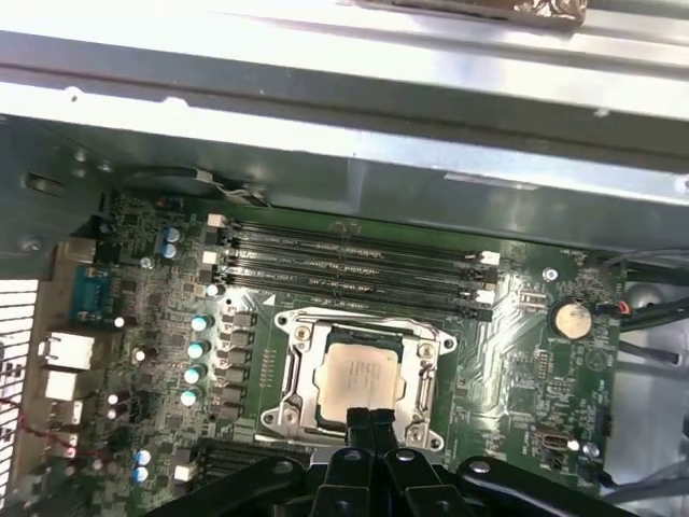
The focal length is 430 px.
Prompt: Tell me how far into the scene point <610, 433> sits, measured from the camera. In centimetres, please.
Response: Approximately 23.3 cm.

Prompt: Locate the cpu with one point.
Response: <359, 377>

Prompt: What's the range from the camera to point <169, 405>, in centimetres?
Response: Approximately 24.0 cm.

